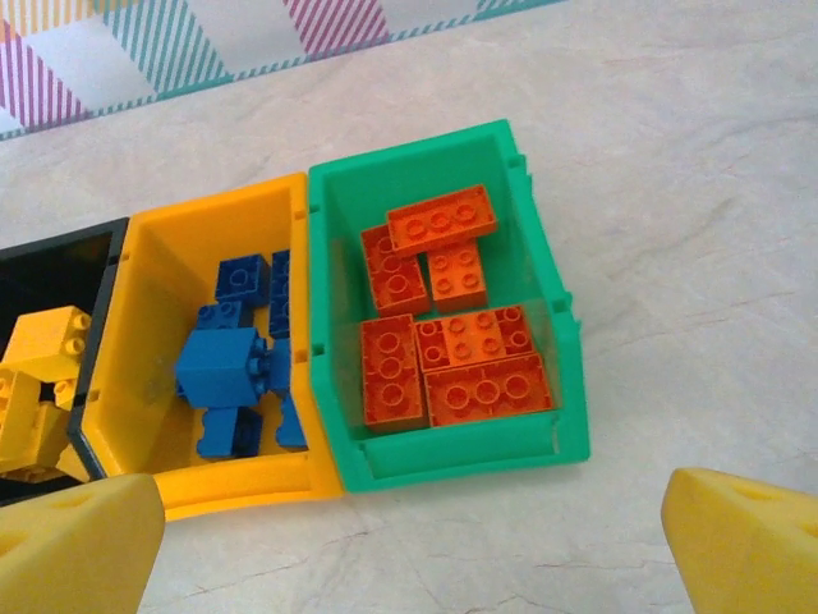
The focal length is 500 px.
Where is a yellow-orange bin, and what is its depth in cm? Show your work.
Pixel: (141, 429)
Opposite edges: (182, 204), (217, 509)
Span in pixels = √((217 − 182)² + (509 − 204)²) = 307 px
Actual span ≈ 18.1 cm
Depth = focal length × actual span / span in pixels = 500 × 18.1 / 307 = 29.5 cm
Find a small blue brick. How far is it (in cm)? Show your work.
Pixel: (243, 280)
Opposite edges: (217, 276), (269, 283)
Span in pixels = √((269 − 217)² + (283 − 276)²) = 52 px
Actual span ≈ 3.6 cm
Depth = focal length × actual span / span in pixels = 500 × 3.6 / 52 = 34.6 cm
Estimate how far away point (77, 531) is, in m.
0.07
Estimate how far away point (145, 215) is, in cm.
31.5
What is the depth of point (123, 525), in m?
0.08
